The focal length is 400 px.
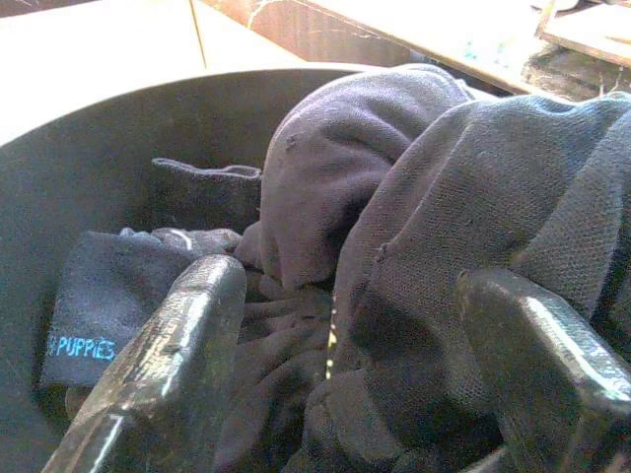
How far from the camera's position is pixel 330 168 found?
158 mm

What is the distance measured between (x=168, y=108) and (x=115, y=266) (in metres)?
0.095

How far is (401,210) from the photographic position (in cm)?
12.6

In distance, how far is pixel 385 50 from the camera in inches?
21.20

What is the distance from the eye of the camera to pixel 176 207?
260mm

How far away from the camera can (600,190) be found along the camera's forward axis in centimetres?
9.5

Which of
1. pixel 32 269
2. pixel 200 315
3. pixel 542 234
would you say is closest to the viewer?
pixel 200 315

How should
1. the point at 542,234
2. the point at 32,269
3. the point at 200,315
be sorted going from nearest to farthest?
the point at 200,315 < the point at 542,234 < the point at 32,269

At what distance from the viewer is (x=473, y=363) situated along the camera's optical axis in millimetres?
94

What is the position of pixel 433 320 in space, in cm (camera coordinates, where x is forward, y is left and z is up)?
(10.5, -3.0, -2.2)

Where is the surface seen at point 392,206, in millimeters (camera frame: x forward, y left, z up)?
(132, -24, 10)

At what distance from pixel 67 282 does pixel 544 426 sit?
21.7 cm

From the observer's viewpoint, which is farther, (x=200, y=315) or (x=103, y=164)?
(x=103, y=164)

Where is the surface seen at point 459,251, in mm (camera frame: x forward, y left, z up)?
(105, -36, -4)

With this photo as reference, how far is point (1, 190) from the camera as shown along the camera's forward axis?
0.187 metres

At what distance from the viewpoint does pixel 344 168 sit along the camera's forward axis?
0.158m

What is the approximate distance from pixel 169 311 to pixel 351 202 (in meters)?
0.099

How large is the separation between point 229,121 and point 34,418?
0.190 meters

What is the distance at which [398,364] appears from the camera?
0.113 m

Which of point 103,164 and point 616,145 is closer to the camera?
point 616,145

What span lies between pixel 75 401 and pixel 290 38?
26.52 inches

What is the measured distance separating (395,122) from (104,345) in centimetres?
17.2
